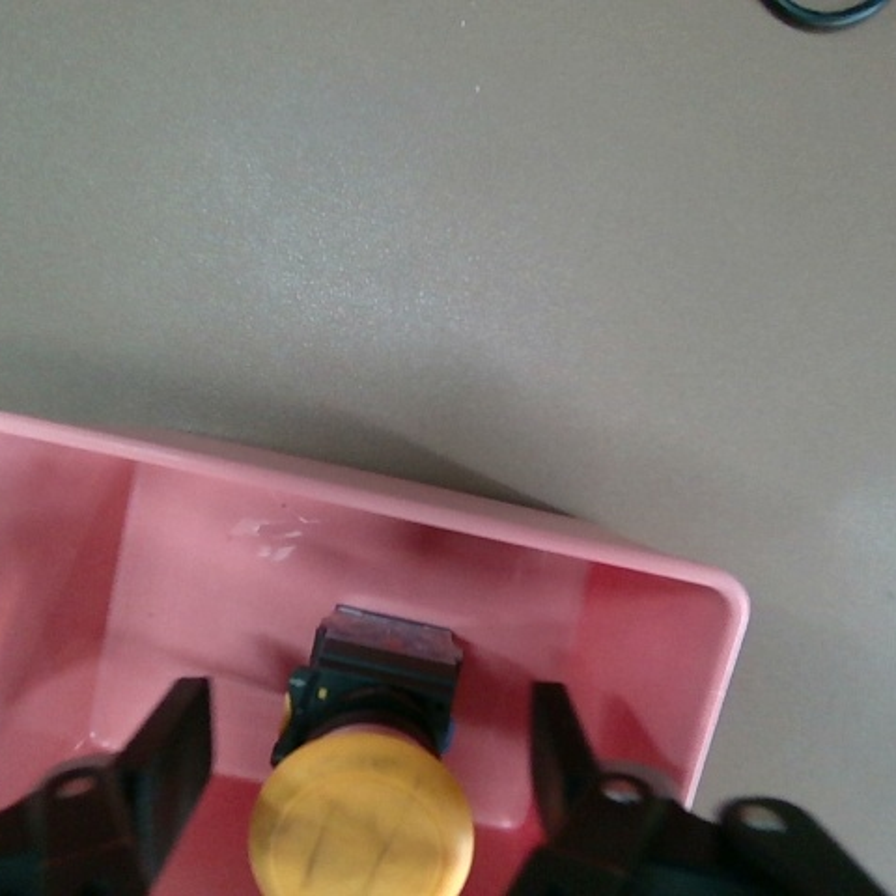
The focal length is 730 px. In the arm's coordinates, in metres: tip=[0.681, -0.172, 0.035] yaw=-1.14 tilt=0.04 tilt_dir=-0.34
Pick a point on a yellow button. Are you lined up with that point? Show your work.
Yellow button: pixel (361, 833)
Where the gripper would land: (377, 713)
Error right in the picture ≈ -0.001 m
Error up in the picture ≈ 0.000 m
Picture right, in the arm's axes = (cos(yaw), sin(yaw)) = (cos(-1.14), sin(-1.14)) = (0.418, -0.909)
Picture up, in the arm's axes = (-sin(yaw), cos(yaw)) = (0.909, 0.418)
Move = error right × picture right + error up × picture up = -0.001 × (0.418, -0.909) + 0.000 × (0.909, 0.418) = (0.000, 0.001) m
Target = tip + move = (0.681, -0.172) + (0.000, 0.001) = (0.681, -0.171) m
Distance to move = √(0.000² + 0.001²) = 0.001 m
Lined up (within 0.02 m)? 0.001 < 0.02, so yes
